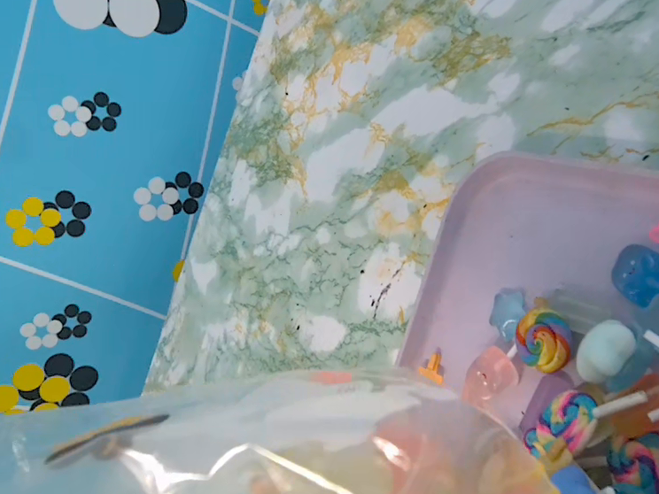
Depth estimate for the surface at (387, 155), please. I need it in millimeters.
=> 367 mm
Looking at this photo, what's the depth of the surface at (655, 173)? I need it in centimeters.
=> 21.7 cm
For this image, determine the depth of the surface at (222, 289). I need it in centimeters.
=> 50.2 cm
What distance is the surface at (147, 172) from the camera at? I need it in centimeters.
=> 65.4 cm
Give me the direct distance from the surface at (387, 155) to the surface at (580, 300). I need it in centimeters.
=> 16.5 cm
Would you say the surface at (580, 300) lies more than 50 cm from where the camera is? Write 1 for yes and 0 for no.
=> 0
